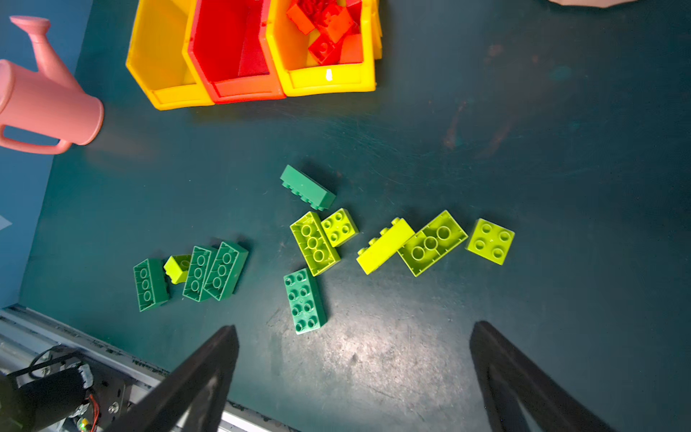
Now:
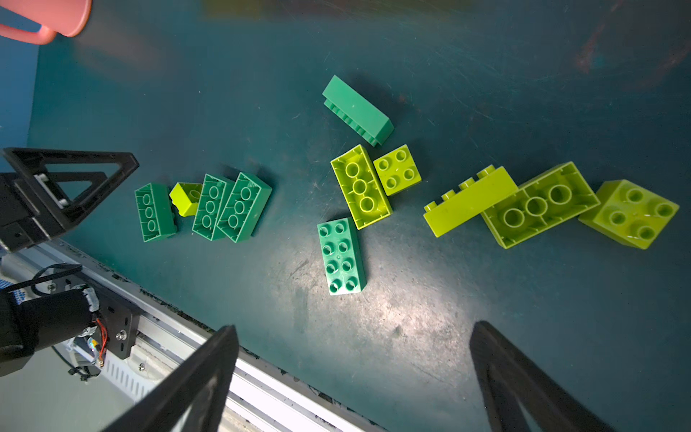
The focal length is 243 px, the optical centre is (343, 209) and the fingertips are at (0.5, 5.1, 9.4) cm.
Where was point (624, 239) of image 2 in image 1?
[487, 259]
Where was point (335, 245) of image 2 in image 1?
[297, 291]
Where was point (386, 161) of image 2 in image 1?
[329, 221]
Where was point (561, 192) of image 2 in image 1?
[444, 231]
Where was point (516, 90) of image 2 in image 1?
[412, 163]
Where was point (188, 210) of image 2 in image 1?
[179, 278]
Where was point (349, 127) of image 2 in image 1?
[301, 200]
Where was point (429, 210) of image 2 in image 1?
[361, 254]
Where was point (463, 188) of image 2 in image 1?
[381, 235]
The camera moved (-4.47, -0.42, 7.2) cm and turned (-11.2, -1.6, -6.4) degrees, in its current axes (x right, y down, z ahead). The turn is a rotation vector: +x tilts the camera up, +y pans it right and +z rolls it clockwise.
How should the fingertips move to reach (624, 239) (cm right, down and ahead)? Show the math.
In image 1: (487, 259)
Lens distortion: small
Corrected for the turn = (487, 259) rotated by (11.2, 1.6, 6.4) degrees = (488, 227)
Disparity in x = 488 - 624 = -136 px
Pixels from centre = 488 - 343 = 145 px
Depth = (focal length * move right - pixels from centre * move ahead) / disparity = (243 * (-4.47) - 145 * 7.2) / (-136) = (-1086.21 - 1044) / (-136) = -2130.21 / (-136) = 15.7 cm
Right of the camera = (x - centre x) * depth / focal length = (624 - 343) * 15.7 / 243 = 18.2 cm
Down from the camera = (y - centre y) * depth / focal length = (239 - 209) * 15.7 / 243 = 1.9 cm
From the fingertips = (right, down, depth) - fingertips = (18.2, 1.9, 15.7) - (0.5, 5.1, 9.4) = (17.7, -3.2, 6.3) cm
If I closed now, would that point be between the fingertips? no
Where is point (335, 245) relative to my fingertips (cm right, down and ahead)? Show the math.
In image 1: (297, 291)
Lens distortion: small
Corrected for the turn = (297, 291) rotated by (11.2, 1.6, 6.4) degrees = (300, 236)
Disparity in x = 300 - 335 = -35 px
Pixels from centre = 300 - 343 = -43 px
Depth = (focal length * move right - pixels from centre * move ahead) / disparity = (243 * (-4.47) - (-43) * 7.2) / (-35) = (-1086.21 - (-309.6)) / (-35) = -776.61 / (-35) = 22.2 cm
Right of the camera ~ -0.7 cm
Down from the camera ~ 3.1 cm
From the fingertips = (right, down, depth) - fingertips = (-0.7, 3.1, 22.2) - (0.5, 5.1, 9.4) = (-1.2, -2.0, 12.8) cm
If I closed now, would that point be between the fingertips? no
